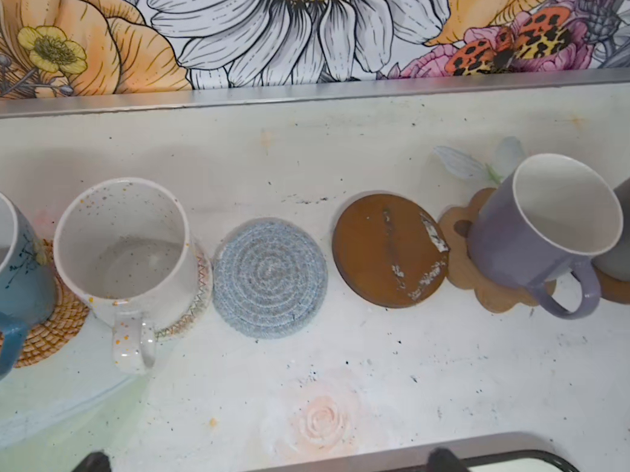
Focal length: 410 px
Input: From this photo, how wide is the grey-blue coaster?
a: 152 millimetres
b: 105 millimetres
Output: b
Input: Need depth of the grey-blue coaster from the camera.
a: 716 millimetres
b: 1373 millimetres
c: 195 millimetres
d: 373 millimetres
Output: d
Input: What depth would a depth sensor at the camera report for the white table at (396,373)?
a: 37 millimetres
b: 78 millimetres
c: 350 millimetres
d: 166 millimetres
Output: c
